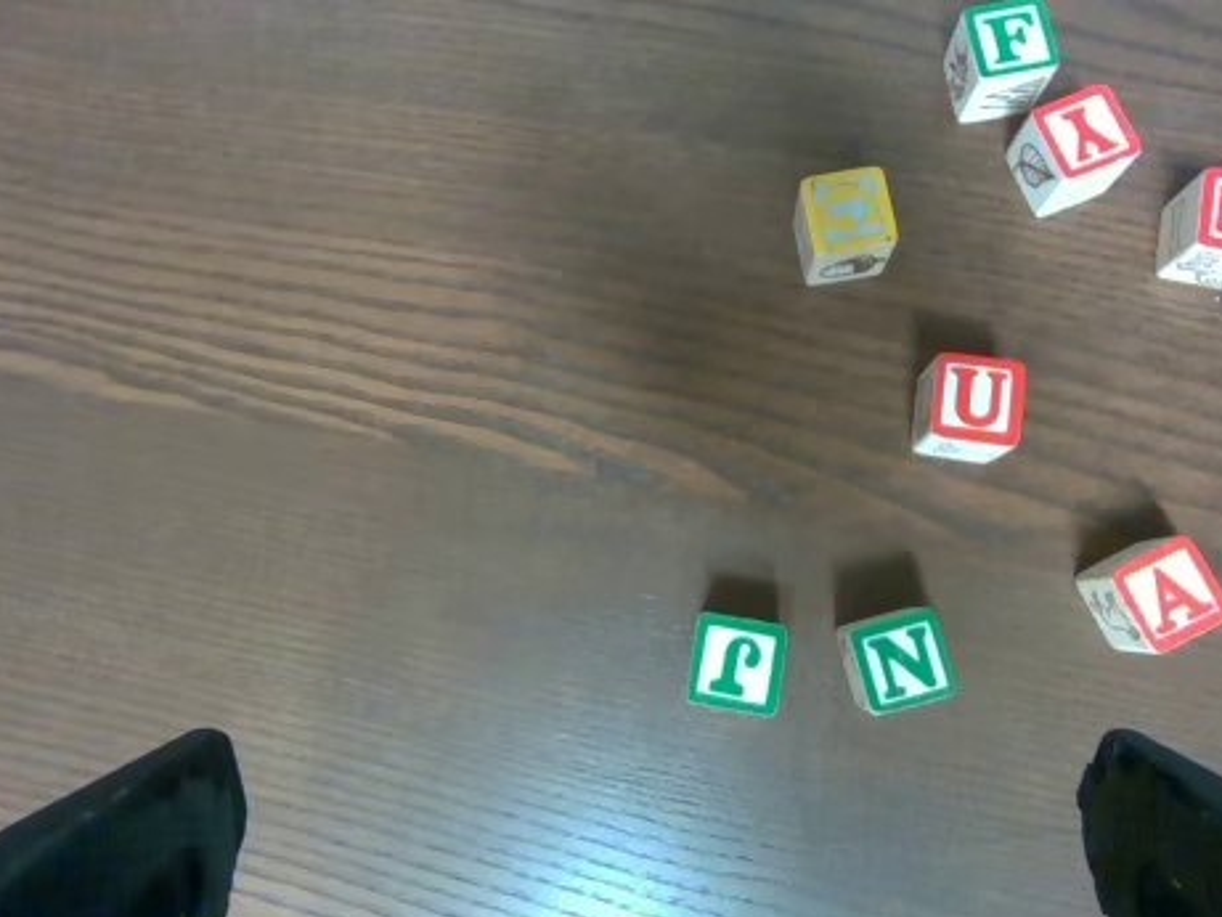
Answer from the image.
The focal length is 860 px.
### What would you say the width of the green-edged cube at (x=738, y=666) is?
3.1 centimetres

